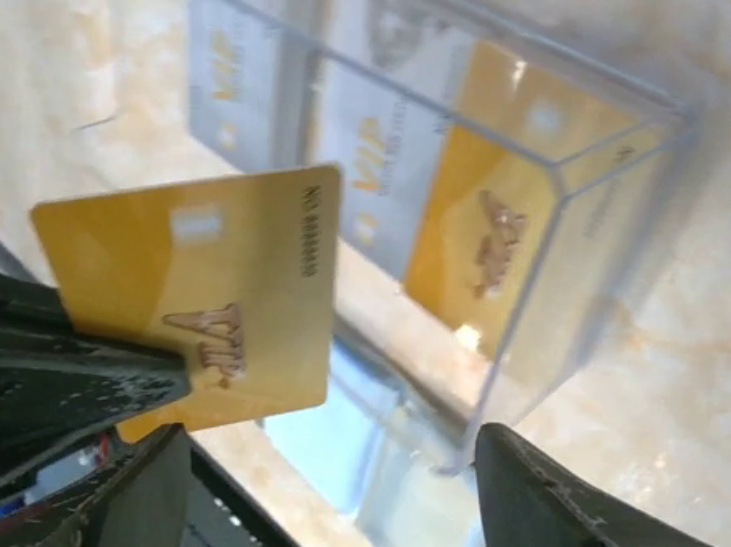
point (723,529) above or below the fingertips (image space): below
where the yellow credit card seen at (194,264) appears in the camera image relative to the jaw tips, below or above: above
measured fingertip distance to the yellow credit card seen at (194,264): 0.045 meters
